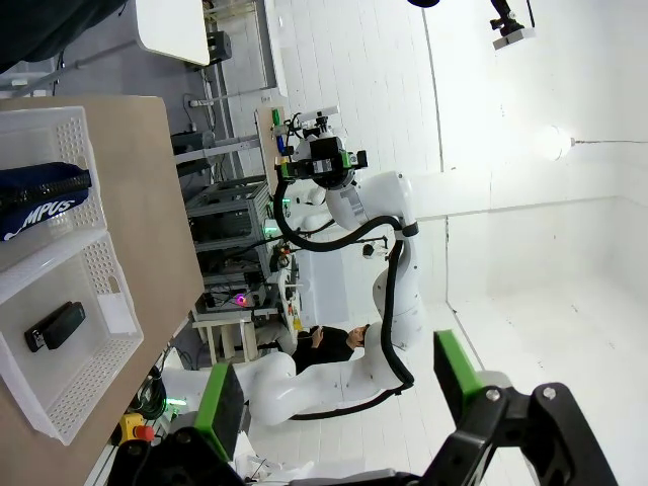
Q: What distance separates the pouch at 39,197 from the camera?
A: 1.2 feet, roughly.
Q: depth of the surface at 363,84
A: 11.4 feet or so.
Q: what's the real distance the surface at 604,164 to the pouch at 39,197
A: About 15.9 feet, straight-line.
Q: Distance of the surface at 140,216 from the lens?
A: It's about 2.5 feet away.
